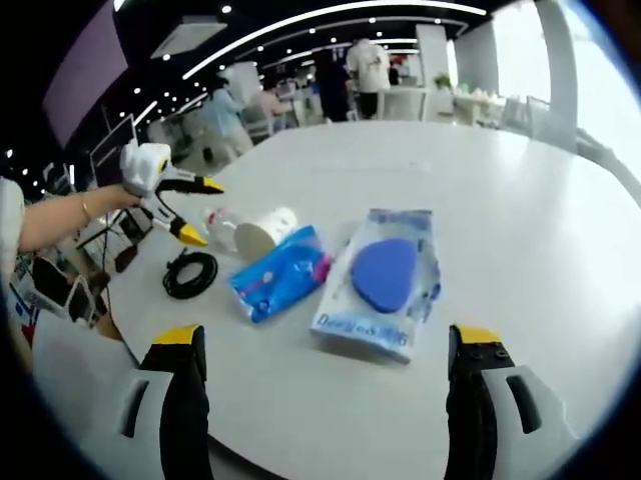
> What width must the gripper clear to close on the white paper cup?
1.5 inches.
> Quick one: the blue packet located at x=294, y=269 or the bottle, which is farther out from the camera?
The bottle.
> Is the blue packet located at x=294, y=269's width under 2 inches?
Nope.
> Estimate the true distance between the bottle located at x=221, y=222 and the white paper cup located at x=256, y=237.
4.5 inches.
